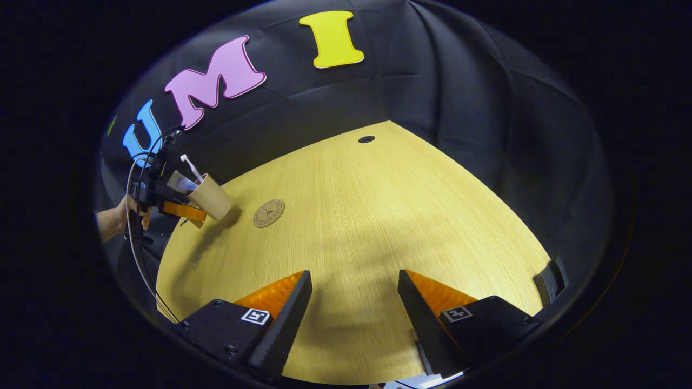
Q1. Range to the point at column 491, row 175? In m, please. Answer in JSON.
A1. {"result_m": 0.462}

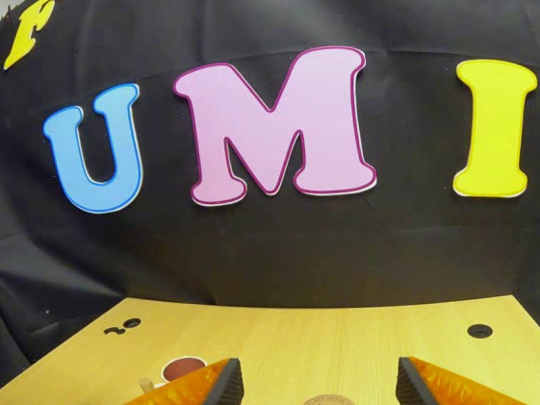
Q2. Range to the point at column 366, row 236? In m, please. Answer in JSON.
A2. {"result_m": 0.568}

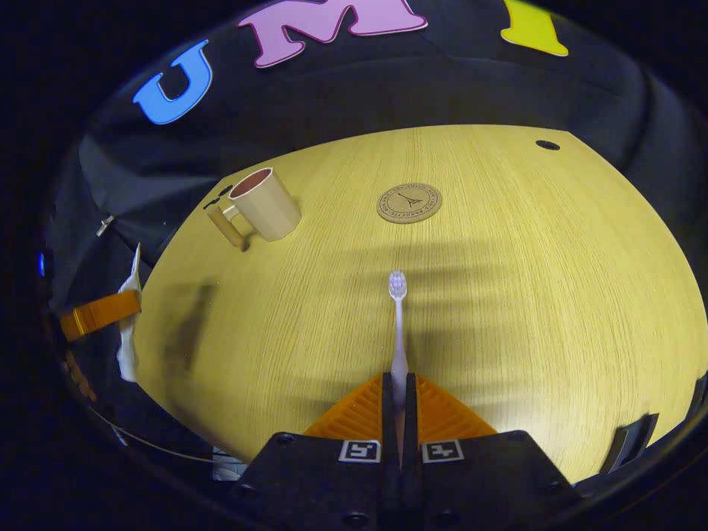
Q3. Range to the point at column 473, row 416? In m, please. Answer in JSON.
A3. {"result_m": 0.070}

